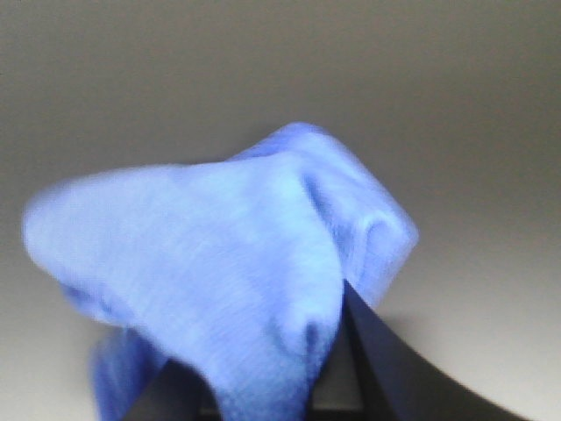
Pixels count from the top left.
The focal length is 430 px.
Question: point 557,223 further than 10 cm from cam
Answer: yes

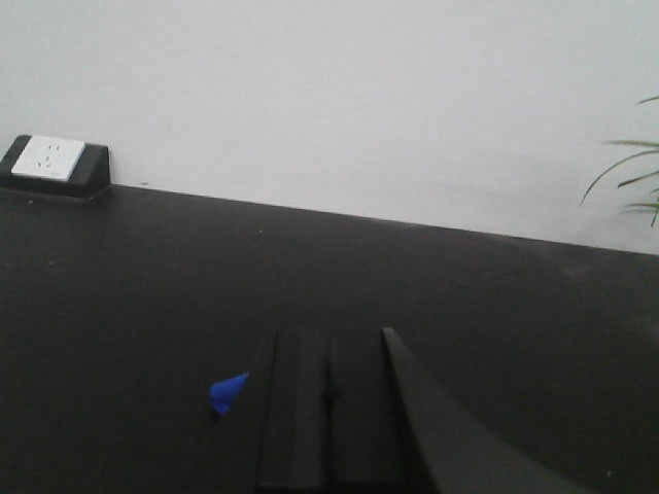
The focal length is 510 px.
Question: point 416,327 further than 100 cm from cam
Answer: no

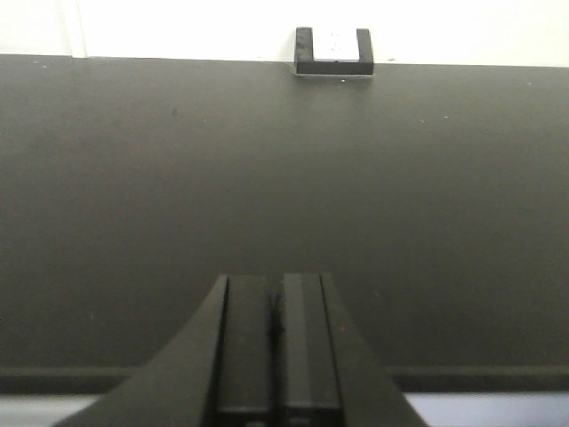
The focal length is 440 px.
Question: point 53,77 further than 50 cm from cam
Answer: yes

